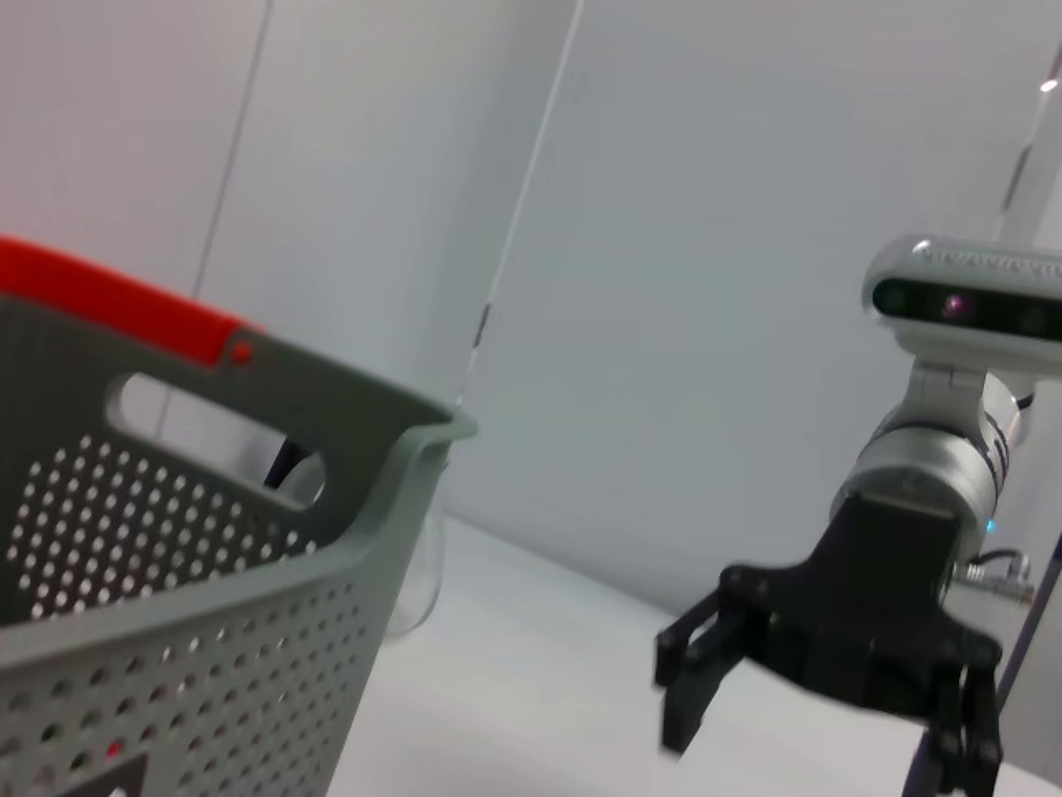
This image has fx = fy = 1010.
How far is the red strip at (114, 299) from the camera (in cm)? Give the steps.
Physical size ≈ 2.4 cm
Edges: (105, 326), (123, 275)
Size in the image = √((123 − 105)² + (326 − 275)²) = 54 px
Distance = focal length × physical size ÷ size in the image = 1010 × 2.4 ÷ 54 = 44.9 cm
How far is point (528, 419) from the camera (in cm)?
90.9
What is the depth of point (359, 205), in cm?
71.7
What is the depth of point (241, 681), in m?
0.267
